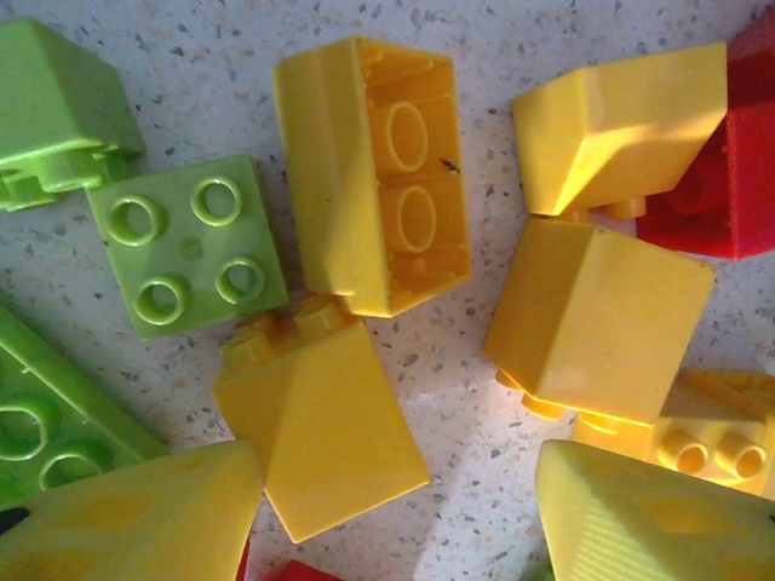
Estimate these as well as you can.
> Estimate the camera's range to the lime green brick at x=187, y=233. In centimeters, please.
Looks like 9.1 cm.
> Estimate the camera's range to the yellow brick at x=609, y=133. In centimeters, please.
Looks like 9.0 cm.
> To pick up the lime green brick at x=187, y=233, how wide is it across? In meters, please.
It measures about 0.031 m.
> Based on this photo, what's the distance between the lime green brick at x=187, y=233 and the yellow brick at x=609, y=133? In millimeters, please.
Roughly 84 mm in a straight line.
